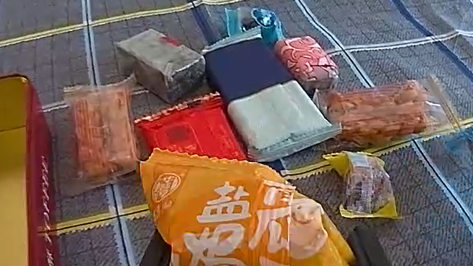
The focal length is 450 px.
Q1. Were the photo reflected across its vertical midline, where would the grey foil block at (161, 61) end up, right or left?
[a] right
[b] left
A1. [a] right

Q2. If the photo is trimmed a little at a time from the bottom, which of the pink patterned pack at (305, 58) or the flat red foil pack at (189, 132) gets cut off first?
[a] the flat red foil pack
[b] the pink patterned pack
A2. [a] the flat red foil pack

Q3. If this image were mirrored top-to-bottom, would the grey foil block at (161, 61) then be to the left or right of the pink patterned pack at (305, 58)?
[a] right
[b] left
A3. [b] left

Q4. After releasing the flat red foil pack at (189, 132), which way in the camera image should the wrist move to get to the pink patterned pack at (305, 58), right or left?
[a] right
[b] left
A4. [a] right

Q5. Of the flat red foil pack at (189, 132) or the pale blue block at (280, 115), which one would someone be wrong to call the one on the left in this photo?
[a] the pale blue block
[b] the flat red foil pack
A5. [a] the pale blue block

